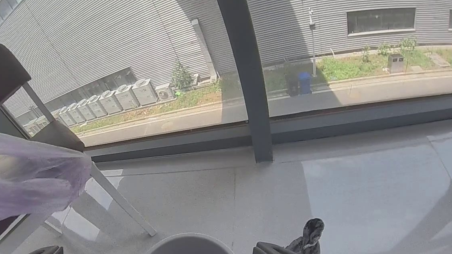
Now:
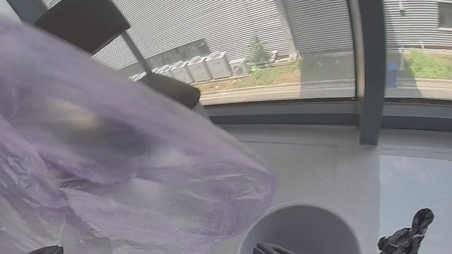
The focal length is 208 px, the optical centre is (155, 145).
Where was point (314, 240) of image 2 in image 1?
out of view
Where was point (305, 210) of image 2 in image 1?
[188, 240]
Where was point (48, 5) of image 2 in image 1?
out of view
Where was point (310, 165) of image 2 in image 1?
[211, 189]
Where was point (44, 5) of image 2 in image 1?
out of view
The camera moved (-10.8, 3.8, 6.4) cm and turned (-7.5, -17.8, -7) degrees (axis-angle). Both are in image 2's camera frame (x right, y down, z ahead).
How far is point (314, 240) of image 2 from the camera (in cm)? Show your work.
Match in image 1: out of view, so can't triangulate
Depth by eye ≈ 36.6 cm
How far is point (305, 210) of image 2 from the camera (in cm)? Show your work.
Match in image 1: (188, 240)
Lens distortion: too large to triangulate
Depth by eye ≈ 33.3 cm
